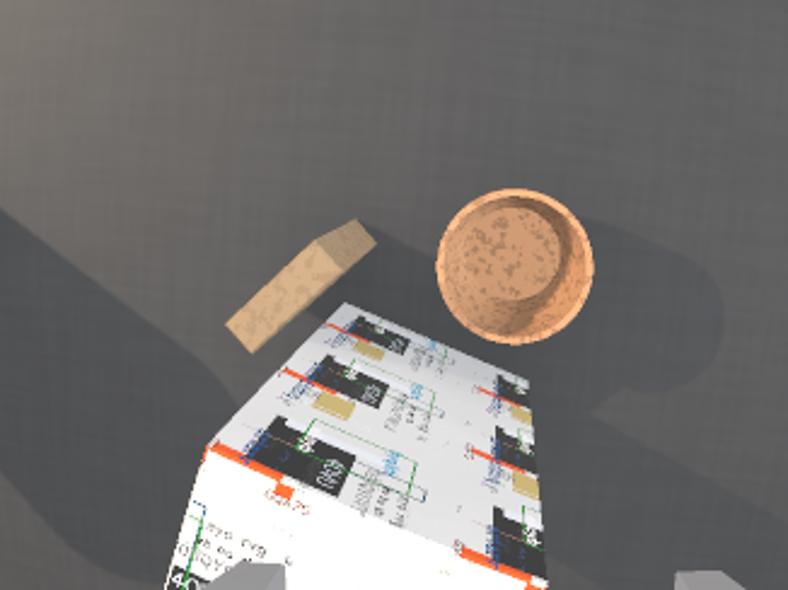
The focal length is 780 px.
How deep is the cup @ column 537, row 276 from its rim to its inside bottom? around 3.7 cm
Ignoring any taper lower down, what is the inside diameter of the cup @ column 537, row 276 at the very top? around 5.2 cm
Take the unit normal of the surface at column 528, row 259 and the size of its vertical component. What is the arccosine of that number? around 0°
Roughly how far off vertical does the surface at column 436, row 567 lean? around 90°
